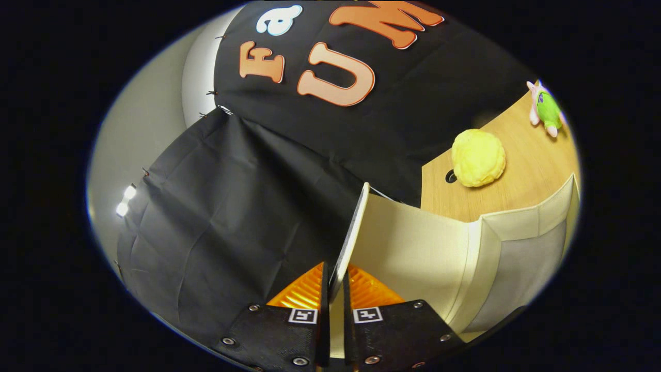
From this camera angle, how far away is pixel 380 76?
1.425ft

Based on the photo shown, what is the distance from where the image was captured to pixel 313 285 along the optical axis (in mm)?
100

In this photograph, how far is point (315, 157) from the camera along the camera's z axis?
0.83 meters

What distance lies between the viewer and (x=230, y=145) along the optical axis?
787 millimetres

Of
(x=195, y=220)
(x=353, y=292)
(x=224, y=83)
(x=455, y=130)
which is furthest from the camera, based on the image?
(x=224, y=83)

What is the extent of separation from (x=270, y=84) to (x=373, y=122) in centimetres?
53.8

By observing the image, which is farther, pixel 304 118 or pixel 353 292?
pixel 304 118

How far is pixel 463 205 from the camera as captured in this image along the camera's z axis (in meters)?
0.36

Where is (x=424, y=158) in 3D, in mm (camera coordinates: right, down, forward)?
(393, -172, 660)

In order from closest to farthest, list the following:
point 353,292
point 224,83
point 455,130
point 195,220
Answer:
point 353,292 < point 455,130 < point 195,220 < point 224,83

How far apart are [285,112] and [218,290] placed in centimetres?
101.7

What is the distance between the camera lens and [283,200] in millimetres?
712

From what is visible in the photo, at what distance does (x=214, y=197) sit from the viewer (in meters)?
0.66

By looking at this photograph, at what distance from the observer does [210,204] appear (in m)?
0.64

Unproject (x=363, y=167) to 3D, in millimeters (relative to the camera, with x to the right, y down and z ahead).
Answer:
(144, -151, 861)

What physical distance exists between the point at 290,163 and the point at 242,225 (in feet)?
1.33

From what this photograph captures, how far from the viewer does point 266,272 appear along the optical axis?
57.4 cm

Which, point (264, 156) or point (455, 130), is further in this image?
point (264, 156)

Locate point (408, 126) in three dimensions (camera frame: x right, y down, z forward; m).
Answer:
(0.286, -0.296, 0.572)

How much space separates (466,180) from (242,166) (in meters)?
0.89

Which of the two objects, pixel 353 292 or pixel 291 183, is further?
pixel 291 183

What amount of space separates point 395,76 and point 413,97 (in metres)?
0.11

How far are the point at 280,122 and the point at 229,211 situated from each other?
0.59 meters
